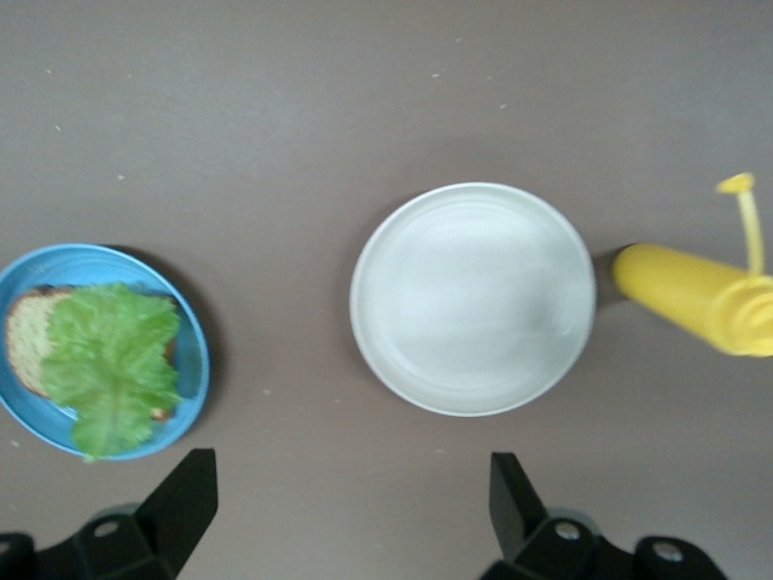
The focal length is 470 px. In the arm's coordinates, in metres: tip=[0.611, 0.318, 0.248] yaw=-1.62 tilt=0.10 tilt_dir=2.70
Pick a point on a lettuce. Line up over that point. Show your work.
Lettuce: pixel (109, 371)
Spot straight below the gripper: (384, 305)
Error right in the picture ≈ -0.230 m
Error up in the picture ≈ -0.049 m
Picture right, in the arm's axes = (cos(yaw), sin(yaw)) = (cos(-1.62), sin(-1.62)) = (-0.049, -0.999)
Picture up, in the arm's axes = (-sin(yaw), cos(yaw)) = (0.999, -0.049)
Move = error right × picture right + error up × picture up = -0.230 × (-0.049, -0.999) + (-0.049) × (0.999, -0.049) = (-0.038, 0.232) m
New position = tip + move = (0.611, 0.318) + (-0.038, 0.232) = (0.573, 0.550) m
Distance to move = √((-0.038)² + 0.232²) = 0.235 m
Already lined up (within 0.02 m)? 0.235 ≥ 0.02, so no
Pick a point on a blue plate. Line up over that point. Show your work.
Blue plate: pixel (65, 265)
Spot straight below the gripper: (384, 305)
Error right in the picture ≈ -0.271 m
Error up in the picture ≈ 0.037 m
Picture right, in the arm's axes = (cos(yaw), sin(yaw)) = (cos(-1.62), sin(-1.62)) = (-0.049, -0.999)
Picture up, in the arm's axes = (-sin(yaw), cos(yaw)) = (0.999, -0.049)
Move = error right × picture right + error up × picture up = -0.271 × (-0.049, -0.999) + 0.037 × (0.999, -0.049) = (0.050, 0.269) m
New position = tip + move = (0.611, 0.318) + (0.050, 0.269) = (0.661, 0.587) m
Distance to move = √(0.050² + 0.269²) = 0.274 m
Already lined up (within 0.02 m)? 0.274 ≥ 0.02, so no
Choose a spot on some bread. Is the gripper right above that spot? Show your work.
Bread: pixel (28, 344)
Spot straight below the gripper: (384, 305)
Error right in the picture ≈ -0.309 m
Error up in the picture ≈ -0.031 m
Picture right, in the arm's axes = (cos(yaw), sin(yaw)) = (cos(-1.62), sin(-1.62)) = (-0.049, -0.999)
Picture up, in the arm's axes = (-sin(yaw), cos(yaw)) = (0.999, -0.049)
Move = error right × picture right + error up × picture up = -0.309 × (-0.049, -0.999) + (-0.031) × (0.999, -0.049) = (-0.016, 0.310) m
New position = tip + move = (0.611, 0.318) + (-0.016, 0.310) = (0.595, 0.628) m
Distance to move = √((-0.016)² + 0.310²) = 0.310 m
Lined up (within 0.02 m)? 0.310 ≥ 0.02, so no
